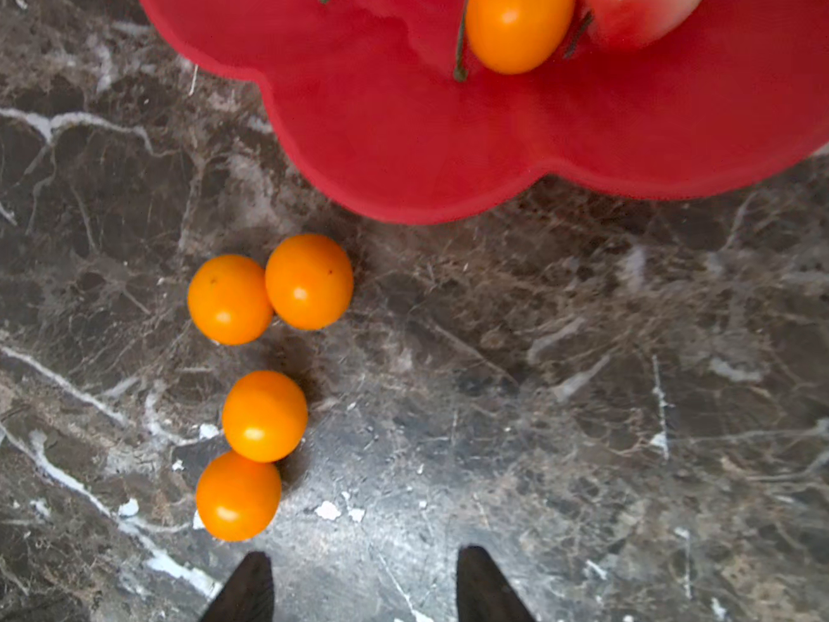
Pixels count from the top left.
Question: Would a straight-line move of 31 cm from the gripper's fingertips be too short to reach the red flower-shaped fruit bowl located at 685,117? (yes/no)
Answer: No

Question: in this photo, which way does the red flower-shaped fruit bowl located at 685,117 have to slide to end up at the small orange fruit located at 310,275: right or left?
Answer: left

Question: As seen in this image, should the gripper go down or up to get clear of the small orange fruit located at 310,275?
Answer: down

